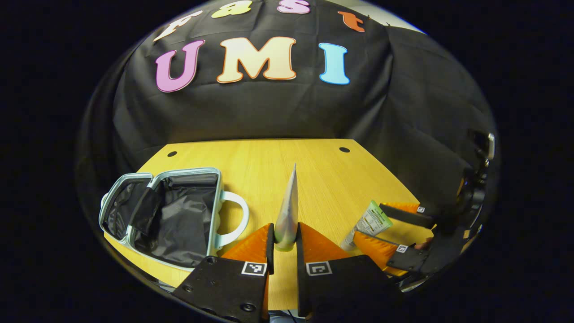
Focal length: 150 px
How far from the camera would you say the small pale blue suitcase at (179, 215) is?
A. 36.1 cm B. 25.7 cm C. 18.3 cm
B
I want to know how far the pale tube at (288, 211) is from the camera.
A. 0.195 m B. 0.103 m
B
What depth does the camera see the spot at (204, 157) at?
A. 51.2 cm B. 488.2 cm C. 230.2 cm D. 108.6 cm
A
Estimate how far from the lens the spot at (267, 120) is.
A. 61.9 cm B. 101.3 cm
A
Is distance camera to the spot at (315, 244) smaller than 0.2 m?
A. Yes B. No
A
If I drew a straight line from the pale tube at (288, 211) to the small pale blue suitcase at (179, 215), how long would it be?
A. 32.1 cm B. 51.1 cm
A
